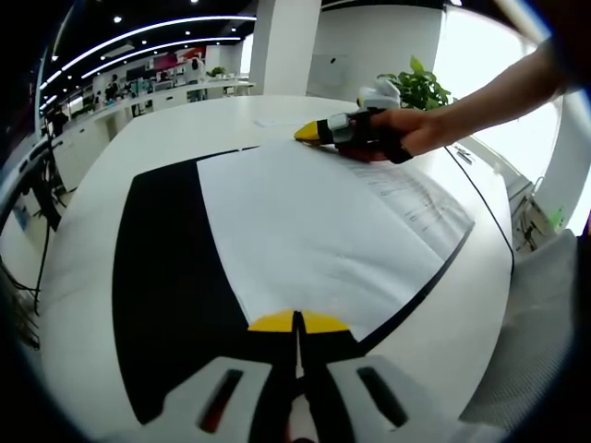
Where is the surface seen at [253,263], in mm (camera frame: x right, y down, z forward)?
(-34, 33, 146)

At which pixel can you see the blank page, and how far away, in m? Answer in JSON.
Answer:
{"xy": [306, 231], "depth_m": 0.177}

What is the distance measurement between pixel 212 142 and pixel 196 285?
28.6cm

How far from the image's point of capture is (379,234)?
181mm

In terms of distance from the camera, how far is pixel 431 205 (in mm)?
235

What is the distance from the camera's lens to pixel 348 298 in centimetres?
13.2

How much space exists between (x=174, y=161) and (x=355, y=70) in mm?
3121

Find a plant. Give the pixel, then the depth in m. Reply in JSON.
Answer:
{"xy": [420, 89], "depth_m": 0.577}

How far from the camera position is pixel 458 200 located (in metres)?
0.291

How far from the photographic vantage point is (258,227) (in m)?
0.175

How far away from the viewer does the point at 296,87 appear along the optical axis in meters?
2.453

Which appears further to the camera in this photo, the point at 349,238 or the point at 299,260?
the point at 349,238

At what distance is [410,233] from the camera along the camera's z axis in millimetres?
186

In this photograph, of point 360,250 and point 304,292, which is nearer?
point 304,292

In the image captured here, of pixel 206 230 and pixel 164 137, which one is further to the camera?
pixel 164 137

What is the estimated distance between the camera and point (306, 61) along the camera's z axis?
7.116 ft

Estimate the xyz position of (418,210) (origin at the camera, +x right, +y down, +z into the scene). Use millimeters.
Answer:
(159, -14, 219)

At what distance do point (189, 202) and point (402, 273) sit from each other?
225 millimetres

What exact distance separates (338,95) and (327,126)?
10.274 ft
